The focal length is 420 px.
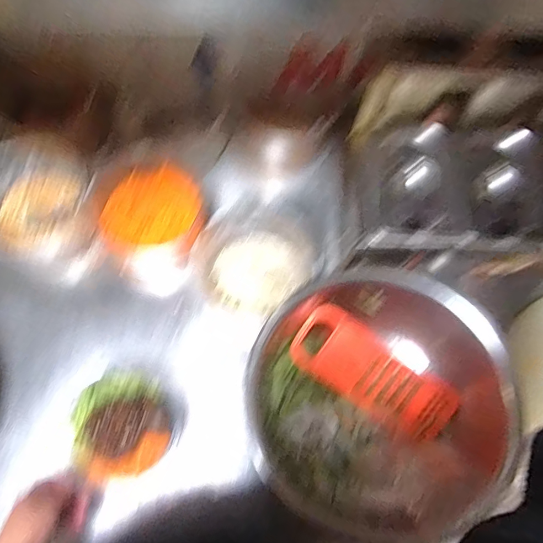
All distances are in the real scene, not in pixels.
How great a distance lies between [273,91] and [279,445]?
1.953 feet

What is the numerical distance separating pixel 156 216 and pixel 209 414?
324 mm

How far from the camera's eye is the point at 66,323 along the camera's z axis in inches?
24.91

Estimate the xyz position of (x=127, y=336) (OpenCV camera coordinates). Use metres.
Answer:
(-0.226, 0.102, 0.638)

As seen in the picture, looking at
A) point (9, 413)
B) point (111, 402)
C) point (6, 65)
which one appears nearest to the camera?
point (111, 402)

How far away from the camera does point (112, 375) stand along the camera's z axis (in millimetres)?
547

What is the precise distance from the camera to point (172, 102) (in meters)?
0.747

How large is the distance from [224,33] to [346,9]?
0.641ft

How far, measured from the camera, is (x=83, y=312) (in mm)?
642

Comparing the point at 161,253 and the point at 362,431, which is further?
the point at 161,253

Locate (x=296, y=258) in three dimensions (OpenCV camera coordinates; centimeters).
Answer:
(3.9, -1.9, 68.1)

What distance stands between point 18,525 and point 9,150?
0.531 metres

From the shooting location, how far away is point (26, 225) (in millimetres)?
669

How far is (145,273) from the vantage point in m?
0.661

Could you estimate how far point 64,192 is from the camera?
0.704 meters

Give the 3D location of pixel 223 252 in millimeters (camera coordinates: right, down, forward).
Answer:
(-77, -29, 674)

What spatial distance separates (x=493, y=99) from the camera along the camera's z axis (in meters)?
0.583

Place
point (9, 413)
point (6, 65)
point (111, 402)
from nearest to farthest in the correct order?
point (111, 402), point (9, 413), point (6, 65)

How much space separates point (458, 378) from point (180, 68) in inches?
26.09

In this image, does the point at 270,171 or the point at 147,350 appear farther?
the point at 270,171

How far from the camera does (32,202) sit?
68.3 cm

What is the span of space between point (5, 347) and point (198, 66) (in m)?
0.551

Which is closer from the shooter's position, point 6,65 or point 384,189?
point 384,189
